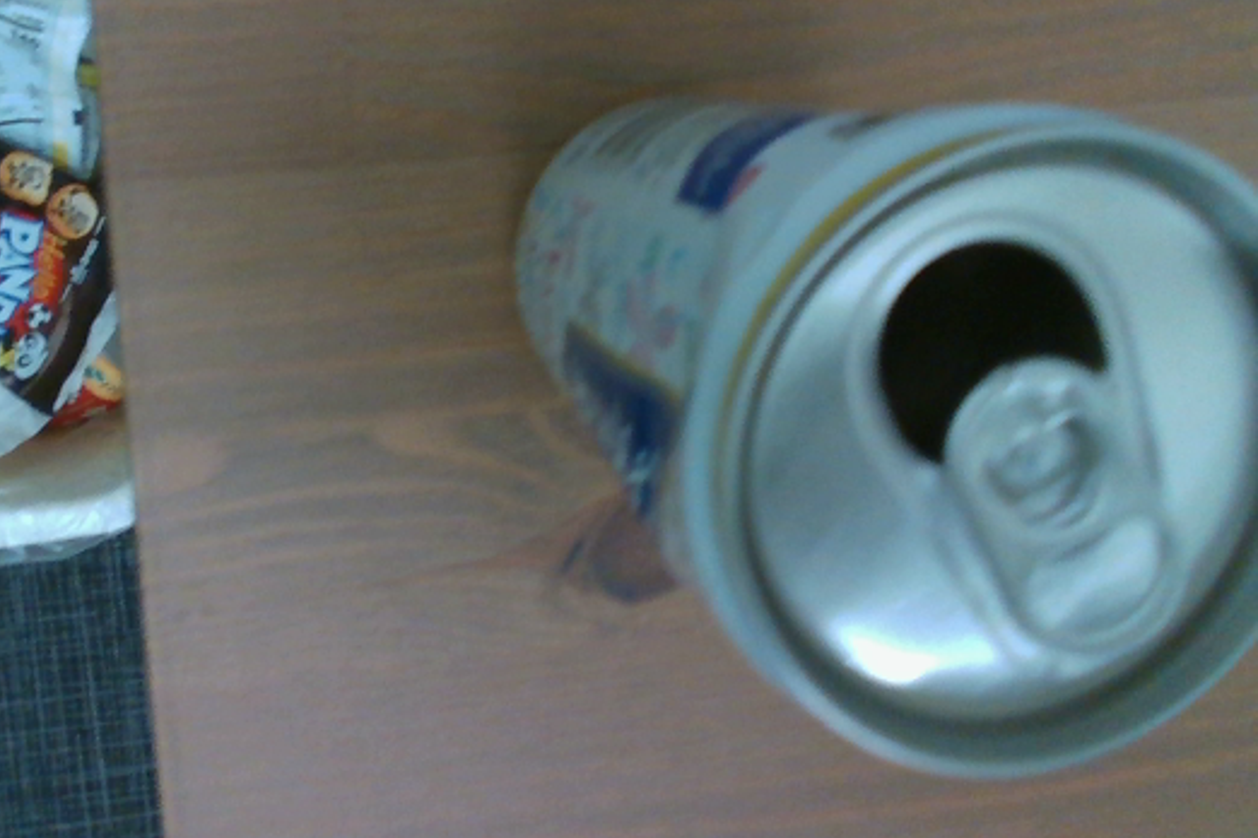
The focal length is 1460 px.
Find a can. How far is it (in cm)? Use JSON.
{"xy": [912, 374], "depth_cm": 12.8}
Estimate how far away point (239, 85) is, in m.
0.25
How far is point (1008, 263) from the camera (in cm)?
12.5
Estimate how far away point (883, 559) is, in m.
0.13
